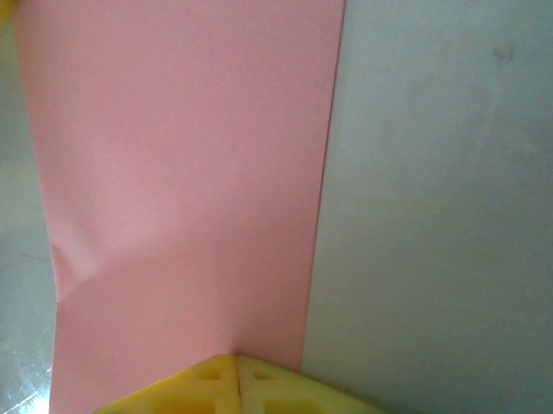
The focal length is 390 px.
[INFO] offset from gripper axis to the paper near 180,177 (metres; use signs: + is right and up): -0.01, 0.04
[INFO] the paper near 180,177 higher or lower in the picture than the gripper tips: higher
